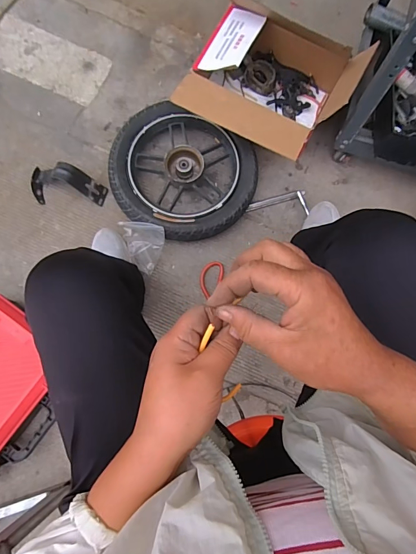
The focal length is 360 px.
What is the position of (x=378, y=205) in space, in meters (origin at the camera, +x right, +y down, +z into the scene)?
(0.450, -0.185, 0.946)

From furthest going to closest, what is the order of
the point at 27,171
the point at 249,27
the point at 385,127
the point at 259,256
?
the point at 27,171, the point at 249,27, the point at 385,127, the point at 259,256

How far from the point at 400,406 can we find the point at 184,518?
0.163 m

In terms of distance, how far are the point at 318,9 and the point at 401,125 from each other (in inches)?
20.63

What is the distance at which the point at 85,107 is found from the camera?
102.8cm

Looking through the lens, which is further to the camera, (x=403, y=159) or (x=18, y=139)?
(x=18, y=139)

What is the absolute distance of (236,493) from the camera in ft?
0.804

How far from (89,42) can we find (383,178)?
0.892 meters

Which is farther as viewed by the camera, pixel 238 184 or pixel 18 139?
pixel 18 139

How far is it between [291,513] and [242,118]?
0.824 m

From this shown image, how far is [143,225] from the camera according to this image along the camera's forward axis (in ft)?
2.911

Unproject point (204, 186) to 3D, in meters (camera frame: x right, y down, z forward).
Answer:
(-0.007, -0.230, 0.949)

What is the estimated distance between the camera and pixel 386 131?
2.611ft

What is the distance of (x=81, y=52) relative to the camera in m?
1.065

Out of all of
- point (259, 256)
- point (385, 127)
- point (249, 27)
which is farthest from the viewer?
point (249, 27)

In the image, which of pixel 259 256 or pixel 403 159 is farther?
pixel 403 159

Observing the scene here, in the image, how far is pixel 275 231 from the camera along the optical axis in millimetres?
945

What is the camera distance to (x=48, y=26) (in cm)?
107.9

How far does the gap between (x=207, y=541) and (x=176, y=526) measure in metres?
0.021

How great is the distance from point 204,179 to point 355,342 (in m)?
0.768

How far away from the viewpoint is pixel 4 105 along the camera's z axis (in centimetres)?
102.3

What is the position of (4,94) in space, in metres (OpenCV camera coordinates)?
(-0.537, -0.482, 1.028)

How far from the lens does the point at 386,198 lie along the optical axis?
3.117 ft
